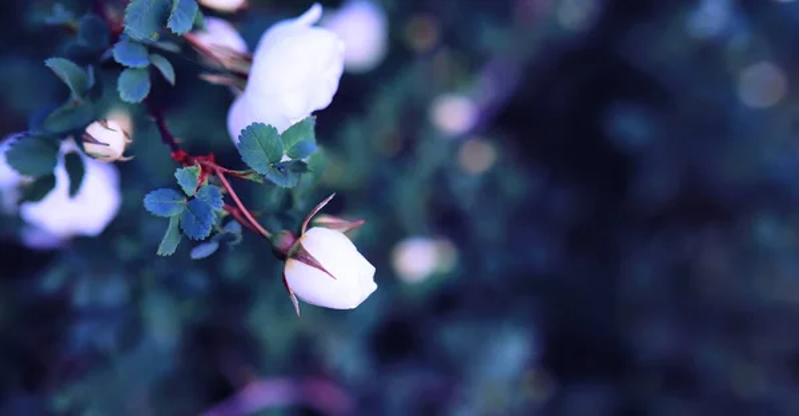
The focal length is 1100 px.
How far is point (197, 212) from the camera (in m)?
0.241
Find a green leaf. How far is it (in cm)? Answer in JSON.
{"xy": [33, 155], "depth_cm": 28.1}
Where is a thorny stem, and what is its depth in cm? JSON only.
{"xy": [209, 168], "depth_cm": 25.1}
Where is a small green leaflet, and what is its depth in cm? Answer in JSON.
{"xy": [260, 147], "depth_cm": 24.4}
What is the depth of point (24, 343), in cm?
42.8
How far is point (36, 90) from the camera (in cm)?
40.0
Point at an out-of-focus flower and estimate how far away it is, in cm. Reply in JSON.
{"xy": [75, 207], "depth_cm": 31.9}
